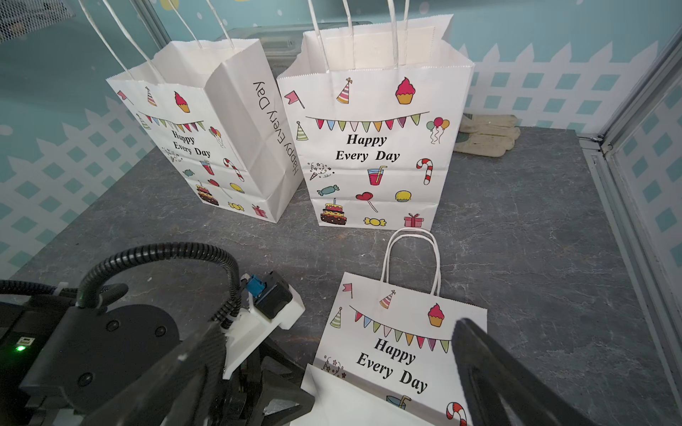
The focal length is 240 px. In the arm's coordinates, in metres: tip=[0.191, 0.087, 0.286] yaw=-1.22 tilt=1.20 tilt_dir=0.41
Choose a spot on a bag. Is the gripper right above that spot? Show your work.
Bag: pixel (375, 83)
Going straight down, the gripper lands at: (366, 405)
Error right in the picture ≈ 0.038 m
Error up in the picture ≈ 0.241 m
Picture right, in the arm's axes = (cos(yaw), sin(yaw)) = (cos(-1.22), sin(-1.22)) = (0.344, -0.939)
Picture up, in the arm's axes = (-sin(yaw), cos(yaw)) = (0.939, 0.344)
Move = error right × picture right + error up × picture up = 0.038 × (0.344, -0.939) + 0.241 × (0.939, 0.344) = (0.239, 0.047) m
Goal = tip + move = (0.191, 0.087) + (0.239, 0.047) = (0.430, 0.134) m
Distance to move = √(0.239² + 0.047²) = 0.244 m
Lined up (within 0.02 m)? 0.244 ≥ 0.02, so no
